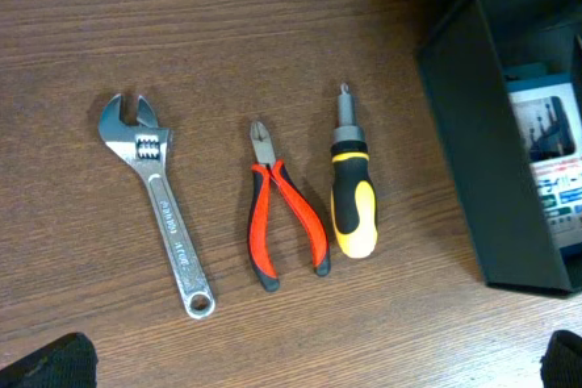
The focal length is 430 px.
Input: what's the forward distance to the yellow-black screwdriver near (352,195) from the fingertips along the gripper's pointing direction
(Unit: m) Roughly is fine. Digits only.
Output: 0.18
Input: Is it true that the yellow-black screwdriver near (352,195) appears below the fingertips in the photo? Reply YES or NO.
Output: NO
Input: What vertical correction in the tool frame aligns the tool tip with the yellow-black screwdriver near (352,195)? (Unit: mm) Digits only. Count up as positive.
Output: -40
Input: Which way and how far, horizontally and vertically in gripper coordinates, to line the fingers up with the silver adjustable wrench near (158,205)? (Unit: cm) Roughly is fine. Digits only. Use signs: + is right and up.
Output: -11, -4
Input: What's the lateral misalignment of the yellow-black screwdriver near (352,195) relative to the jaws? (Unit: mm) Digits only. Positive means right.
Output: 15
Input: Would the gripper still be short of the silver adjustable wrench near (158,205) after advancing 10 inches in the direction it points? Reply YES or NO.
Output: NO
